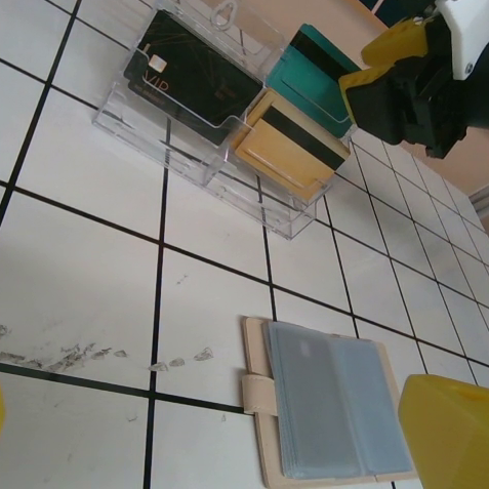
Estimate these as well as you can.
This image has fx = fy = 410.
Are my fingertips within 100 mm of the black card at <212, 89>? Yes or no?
No.

